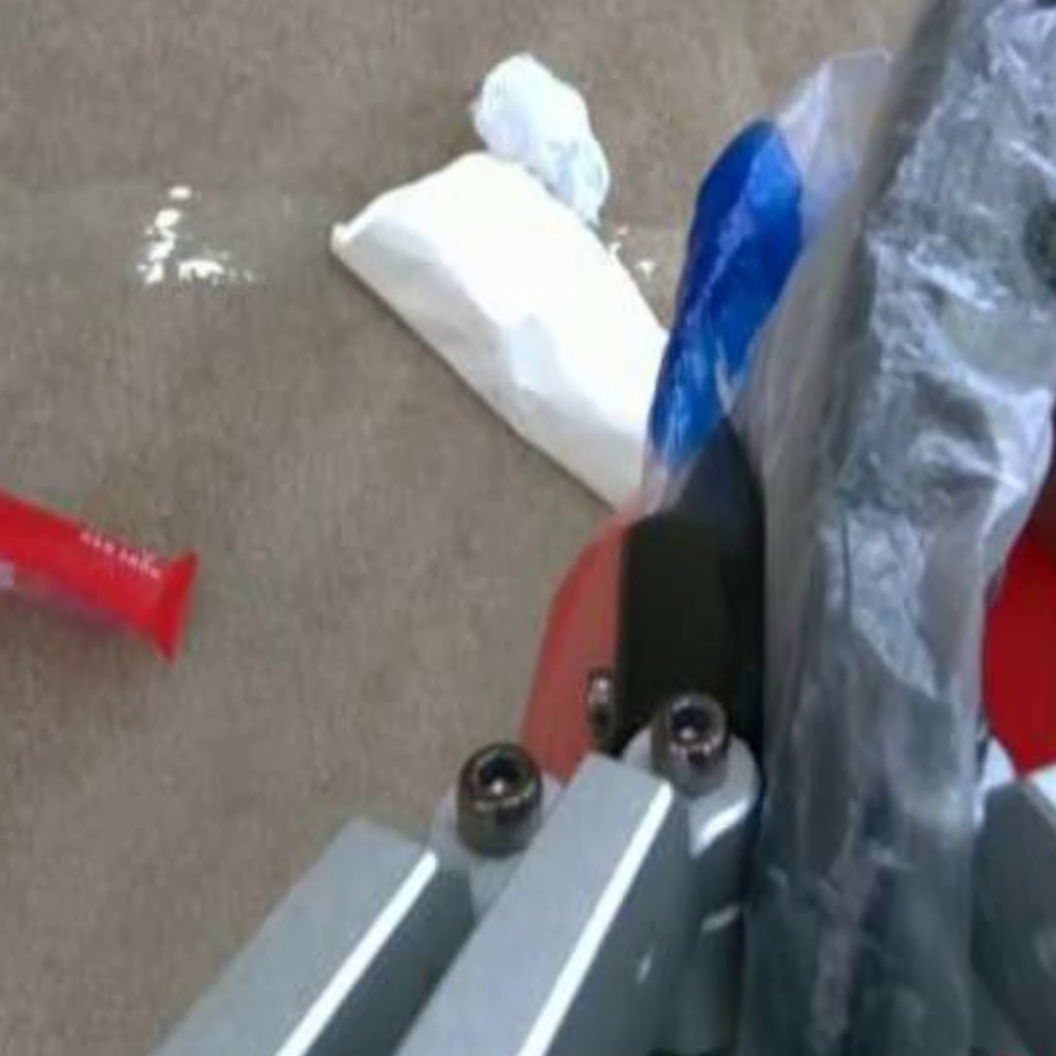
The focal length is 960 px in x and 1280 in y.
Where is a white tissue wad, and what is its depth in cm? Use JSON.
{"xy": [504, 282], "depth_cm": 51.3}
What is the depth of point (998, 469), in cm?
9.7
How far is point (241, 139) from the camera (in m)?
0.51
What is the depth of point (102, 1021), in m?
0.37
